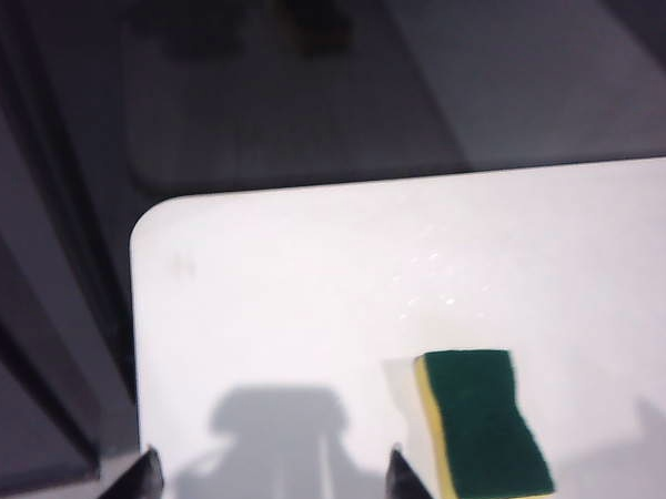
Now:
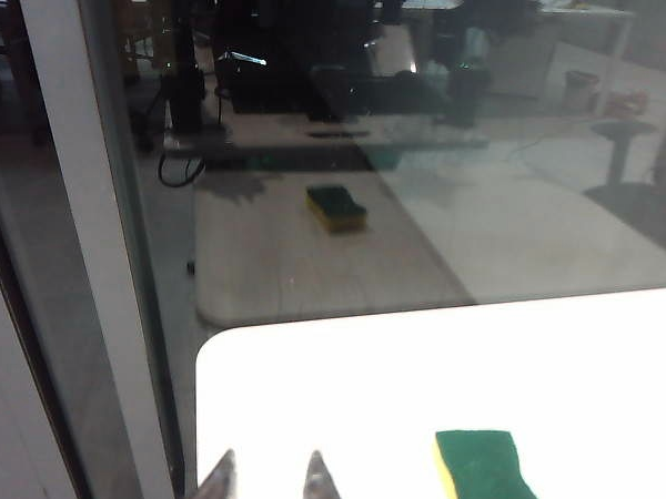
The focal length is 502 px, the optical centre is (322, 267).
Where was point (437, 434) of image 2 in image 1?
[426, 355]
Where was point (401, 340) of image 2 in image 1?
[383, 221]
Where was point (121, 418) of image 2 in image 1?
[40, 302]
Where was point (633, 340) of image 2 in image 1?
[643, 225]
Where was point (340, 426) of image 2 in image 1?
[309, 337]
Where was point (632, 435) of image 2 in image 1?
[632, 345]
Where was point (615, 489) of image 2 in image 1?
[609, 412]
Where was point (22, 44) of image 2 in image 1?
out of view
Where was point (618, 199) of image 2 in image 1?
out of view
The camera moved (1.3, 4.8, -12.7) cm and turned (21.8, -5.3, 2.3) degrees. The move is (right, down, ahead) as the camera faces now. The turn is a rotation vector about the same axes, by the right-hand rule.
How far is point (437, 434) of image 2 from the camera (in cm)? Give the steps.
Match in image 1: (426, 355)
Lens distortion: small
With the camera's turn undone = (426, 355) rotated by (-21.8, 5.3, -2.3) degrees = (505, 577)
Disparity in y = 577 - 434 = 143 px
Pixels from centre = 577 - 267 = 310 px
Depth = (focal length * move down - pixels from centre * move ahead) / disparity = (502 * 4.8 - 310 * (-12.7)) / 143 = (2409.6 - (-3937)) / 143 = 6346.6 / 143 = 44.4 cm
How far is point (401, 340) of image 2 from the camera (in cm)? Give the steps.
Match in image 1: (383, 221)
Lens distortion: small
With the camera's turn undone = (383, 221) rotated by (-21.8, 5.3, -2.3) degrees = (437, 414)
Disparity in y = 414 - 340 = 74 px
Pixels from centre = 414 - 267 = 147 px
Depth = (focal length * move down - pixels from centre * move ahead) / disparity = (502 * 4.8 - 147 * (-12.7)) / 74 = (2409.6 - (-1866.9)) / 74 = 4276.5 / 74 = 57.8 cm
